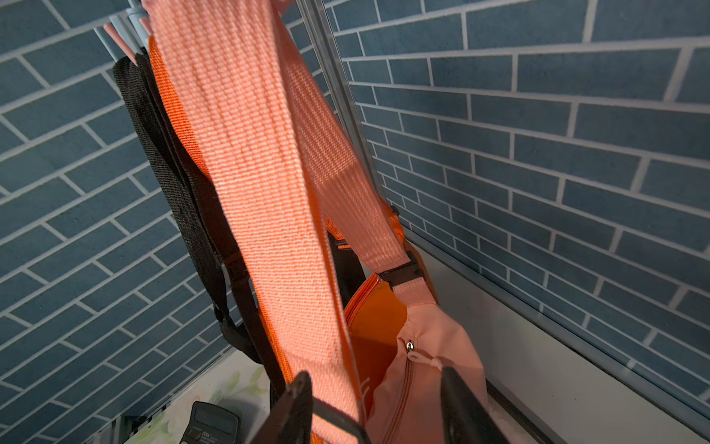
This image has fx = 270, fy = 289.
| which nearer the spot at (609, 258) vs the spot at (586, 326) | The spot at (609, 258) |
| deeper object, the spot at (522, 18) vs the spot at (412, 212) | The spot at (412, 212) |
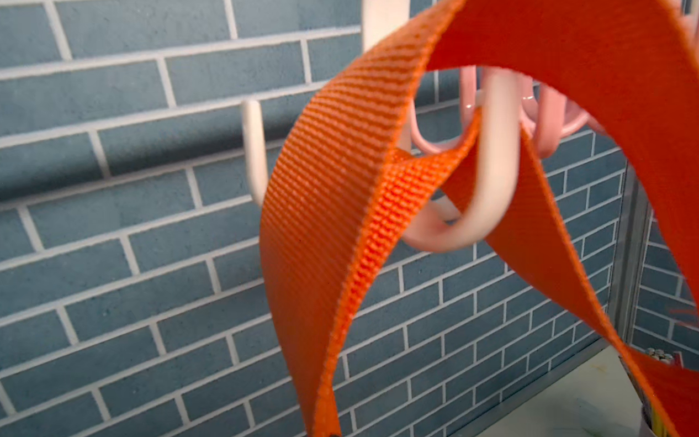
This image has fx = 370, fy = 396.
| which nearer the spot at (143, 382) vs the spot at (157, 74) | The spot at (157, 74) |
| deeper object, the spot at (564, 409) vs the spot at (367, 343) | The spot at (564, 409) |
